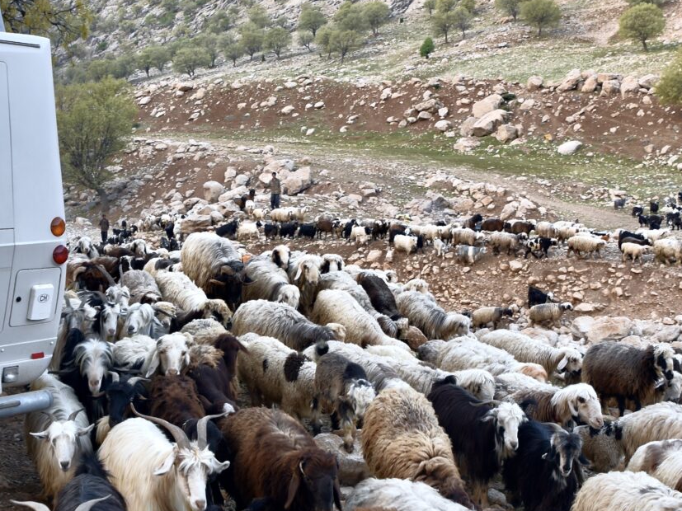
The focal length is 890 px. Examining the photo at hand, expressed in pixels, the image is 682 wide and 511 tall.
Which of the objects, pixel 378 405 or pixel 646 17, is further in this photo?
pixel 646 17

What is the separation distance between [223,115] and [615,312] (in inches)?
906

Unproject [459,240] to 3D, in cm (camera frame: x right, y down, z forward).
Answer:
(223, -28, 1748)

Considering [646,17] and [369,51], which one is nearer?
[646,17]

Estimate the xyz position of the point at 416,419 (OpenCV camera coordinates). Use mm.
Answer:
(593, 1337, 7344)

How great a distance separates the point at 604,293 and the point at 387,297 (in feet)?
15.6

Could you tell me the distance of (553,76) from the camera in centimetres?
3316

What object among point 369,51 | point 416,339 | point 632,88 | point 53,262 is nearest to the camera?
point 53,262

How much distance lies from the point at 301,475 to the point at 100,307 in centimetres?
478

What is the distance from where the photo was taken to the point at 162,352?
28.0 ft

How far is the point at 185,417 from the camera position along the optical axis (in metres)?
6.92

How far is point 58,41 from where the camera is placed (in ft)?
49.9

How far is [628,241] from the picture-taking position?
672 inches

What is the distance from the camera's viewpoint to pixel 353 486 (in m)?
7.04

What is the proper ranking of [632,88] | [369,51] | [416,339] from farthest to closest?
1. [369,51]
2. [632,88]
3. [416,339]

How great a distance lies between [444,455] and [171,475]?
95.9 inches

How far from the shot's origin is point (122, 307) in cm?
1024

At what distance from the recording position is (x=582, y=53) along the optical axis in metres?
37.5

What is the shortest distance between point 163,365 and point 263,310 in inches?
110

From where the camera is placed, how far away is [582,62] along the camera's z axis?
35.4 m

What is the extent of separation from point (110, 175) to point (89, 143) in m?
1.35

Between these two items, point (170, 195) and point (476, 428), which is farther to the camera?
point (170, 195)

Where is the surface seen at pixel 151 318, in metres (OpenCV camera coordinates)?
(-2.18, 0.72, 10.05)
